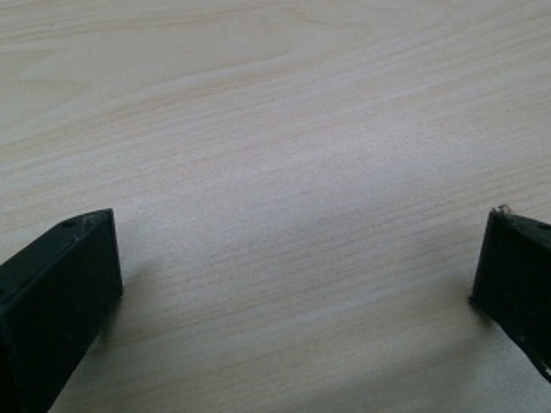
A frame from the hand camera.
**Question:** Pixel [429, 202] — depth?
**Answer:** Roughly 111 millimeters.

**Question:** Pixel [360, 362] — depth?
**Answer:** Roughly 92 millimeters.

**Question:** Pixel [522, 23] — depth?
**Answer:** Roughly 147 millimeters.

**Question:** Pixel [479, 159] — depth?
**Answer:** Roughly 118 millimeters.

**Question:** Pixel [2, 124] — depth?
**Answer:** Roughly 121 millimeters.

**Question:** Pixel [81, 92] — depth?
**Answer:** Roughly 128 millimeters.

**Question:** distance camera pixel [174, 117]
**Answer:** Roughly 123 millimeters.

